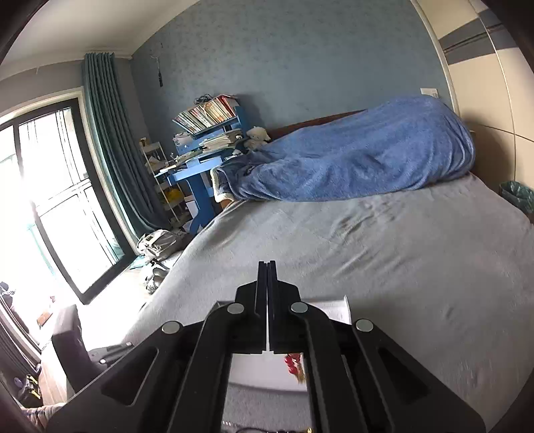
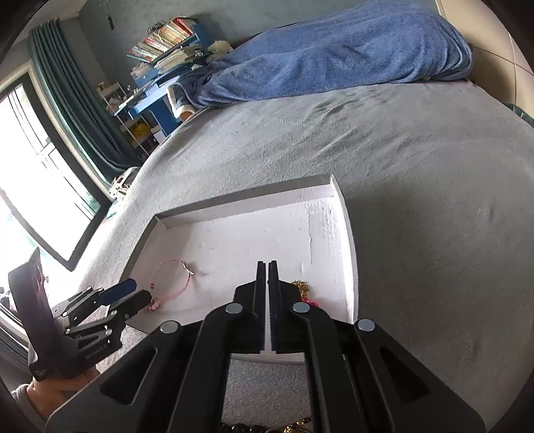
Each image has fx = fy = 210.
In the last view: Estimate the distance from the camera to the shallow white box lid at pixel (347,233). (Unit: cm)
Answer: 16.4 centimeters
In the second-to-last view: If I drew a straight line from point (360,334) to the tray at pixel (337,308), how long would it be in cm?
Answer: 34.0 centimeters
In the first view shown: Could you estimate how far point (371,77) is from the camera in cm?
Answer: 118.8 centimeters
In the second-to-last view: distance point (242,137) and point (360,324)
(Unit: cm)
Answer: 171.7 centimeters
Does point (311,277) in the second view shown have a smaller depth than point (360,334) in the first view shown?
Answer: no
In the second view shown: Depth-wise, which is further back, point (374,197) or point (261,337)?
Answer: point (374,197)
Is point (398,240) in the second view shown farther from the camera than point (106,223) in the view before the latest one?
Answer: no
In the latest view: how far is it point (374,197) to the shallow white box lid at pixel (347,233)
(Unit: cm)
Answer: 9.7 centimeters
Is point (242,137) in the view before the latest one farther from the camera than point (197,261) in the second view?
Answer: yes
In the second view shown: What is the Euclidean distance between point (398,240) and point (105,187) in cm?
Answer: 220.0 centimeters
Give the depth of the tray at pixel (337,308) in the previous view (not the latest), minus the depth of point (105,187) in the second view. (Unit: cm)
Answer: -119.3 centimeters
